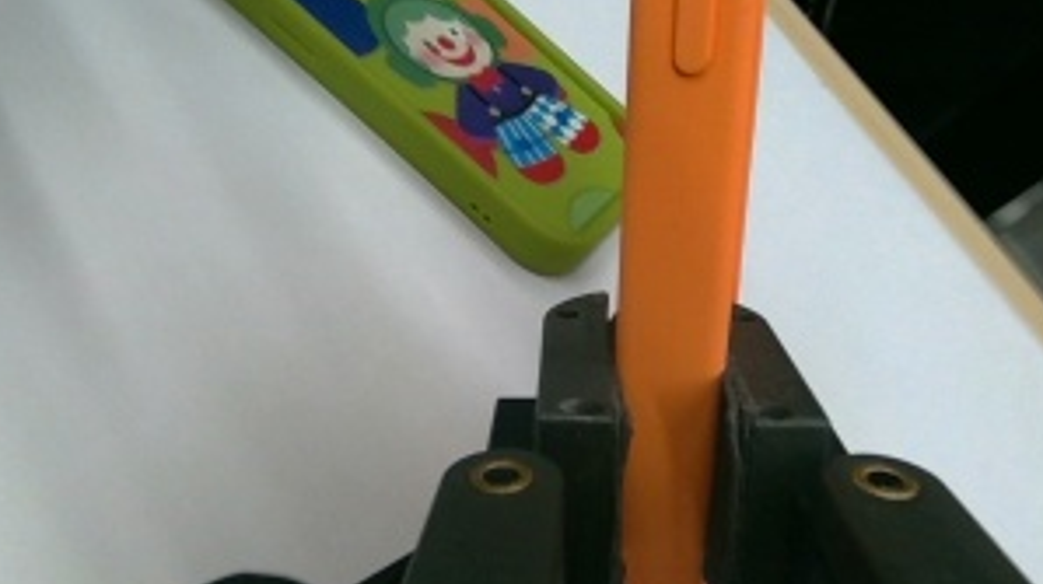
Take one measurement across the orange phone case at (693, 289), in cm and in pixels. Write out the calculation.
Physical size: about 1.2 cm
Opposite edges: (622, 285), (737, 292)
Size in the image = sqrt((737 - 622)^2 + (292 - 285)^2) = 115 px
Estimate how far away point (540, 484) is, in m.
0.07
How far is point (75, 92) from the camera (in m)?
0.17
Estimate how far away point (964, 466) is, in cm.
25.7
